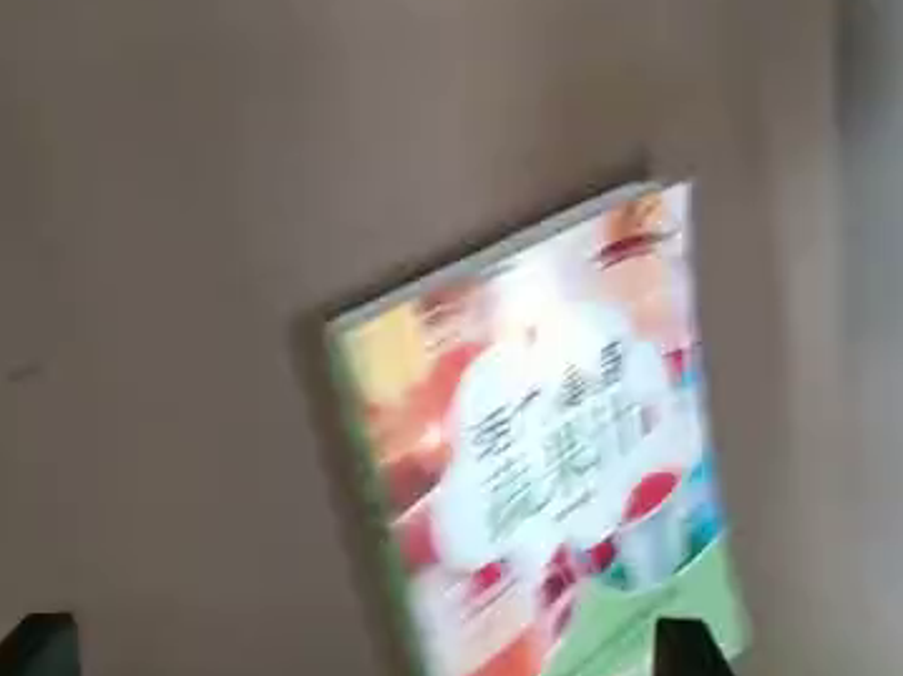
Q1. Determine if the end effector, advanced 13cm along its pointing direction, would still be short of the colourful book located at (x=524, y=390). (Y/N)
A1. Y.

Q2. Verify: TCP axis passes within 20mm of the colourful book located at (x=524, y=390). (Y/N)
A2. N.

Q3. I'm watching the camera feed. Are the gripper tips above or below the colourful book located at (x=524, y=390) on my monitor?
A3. Below.

